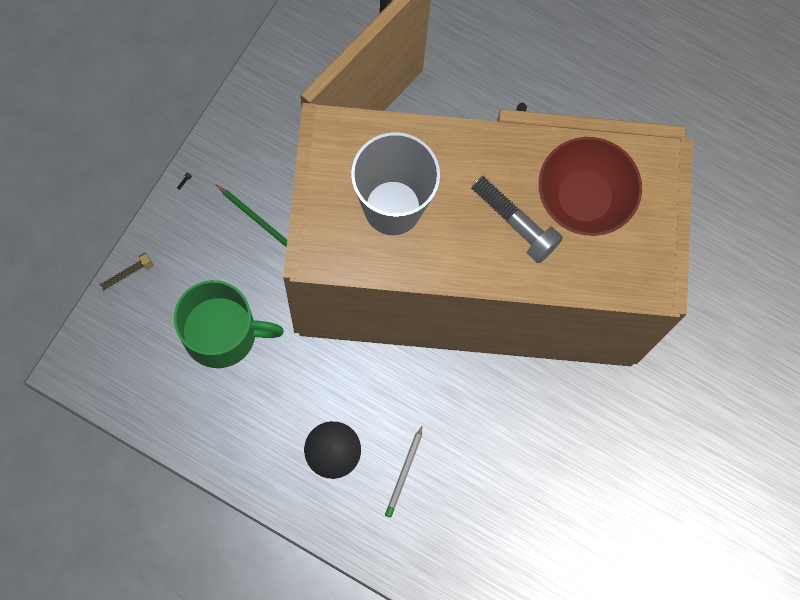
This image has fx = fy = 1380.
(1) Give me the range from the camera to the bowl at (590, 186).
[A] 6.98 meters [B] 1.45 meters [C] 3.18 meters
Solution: B
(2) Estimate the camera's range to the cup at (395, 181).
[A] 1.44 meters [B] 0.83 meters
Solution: A
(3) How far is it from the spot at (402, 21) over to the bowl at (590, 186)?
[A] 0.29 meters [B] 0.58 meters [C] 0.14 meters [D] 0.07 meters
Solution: A
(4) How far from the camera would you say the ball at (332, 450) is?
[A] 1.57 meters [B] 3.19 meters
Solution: A
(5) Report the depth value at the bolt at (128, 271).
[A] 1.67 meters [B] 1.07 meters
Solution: A
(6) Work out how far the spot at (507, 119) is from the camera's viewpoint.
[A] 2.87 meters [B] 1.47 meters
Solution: B
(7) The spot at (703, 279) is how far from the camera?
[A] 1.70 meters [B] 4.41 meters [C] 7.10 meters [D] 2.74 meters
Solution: A
